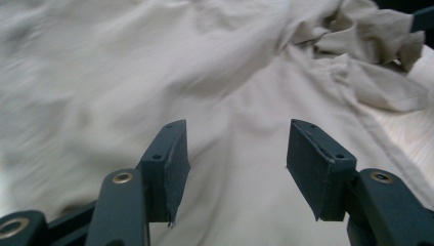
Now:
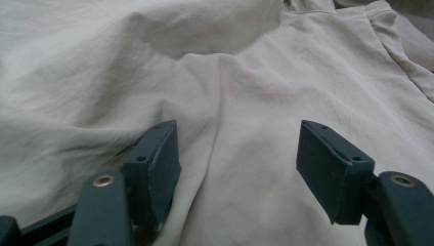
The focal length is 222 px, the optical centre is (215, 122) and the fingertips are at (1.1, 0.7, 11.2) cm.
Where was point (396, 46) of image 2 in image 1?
[348, 92]
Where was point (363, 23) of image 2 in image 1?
[325, 75]
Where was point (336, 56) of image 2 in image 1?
[305, 97]
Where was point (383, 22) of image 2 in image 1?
[339, 75]
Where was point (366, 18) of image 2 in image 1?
[328, 72]
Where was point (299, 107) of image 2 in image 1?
[276, 137]
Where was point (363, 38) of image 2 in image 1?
[325, 86]
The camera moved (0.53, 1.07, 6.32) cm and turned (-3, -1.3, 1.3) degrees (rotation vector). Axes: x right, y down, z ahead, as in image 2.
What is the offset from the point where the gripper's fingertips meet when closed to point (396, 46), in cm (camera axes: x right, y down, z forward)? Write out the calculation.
Match in image 1: (348, 92)
Lens distortion: small
With the camera's turn undone = (348, 92) rotated by (3, 1.3, -1.3) degrees = (355, 76)
Shift in x = 355 - 396 = -41 px
Pixels from centre = 355 - 215 = 140 px
Depth = (focal length * move right - pixels from centre * move ahead) / shift = (222 * 0.53 - 140 * 6.32) / (-41) = (117.66 - 884.8) / (-41) = -767.14 / (-41) = 18.7 cm
Right of the camera ~ 15.4 cm
Down from the camera ~ -6.5 cm
Offset = (right, down, depth) - fingertips = (15.4, -6.5, 18.7) - (1.1, 0.7, 11.2) = (14.3, -7.2, 7.5) cm
Between the fingers? no
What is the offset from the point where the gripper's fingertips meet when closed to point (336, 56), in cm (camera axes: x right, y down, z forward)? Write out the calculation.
Match in image 1: (305, 97)
Lens distortion: small
With the camera's turn undone = (305, 97) rotated by (3, 1.3, -1.3) degrees = (311, 83)
Shift in y = 83 - 56 = 27 px
Pixels from centre = 83 - 122 = -39 px
Depth = (focal length * move down - pixels from centre * move ahead) / shift = (222 * 1.07 - (-39) * 6.32) / 27 = (237.54 - (-246.48)) / 27 = 484.02 / 27 = 17.9 cm
Right of the camera = (x - centre x) * depth / focal length = (336 - 215) * 17.9 / 222 = 9.8 cm
Down from the camera = (y - centre y) * depth / focal length = (56 - 122) * 17.9 / 222 = -5.3 cm
Offset = (right, down, depth) - fingertips = (9.8, -5.3, 17.9) - (1.1, 0.7, 11.2) = (8.7, -6.0, 6.7) cm
Between the fingers? no
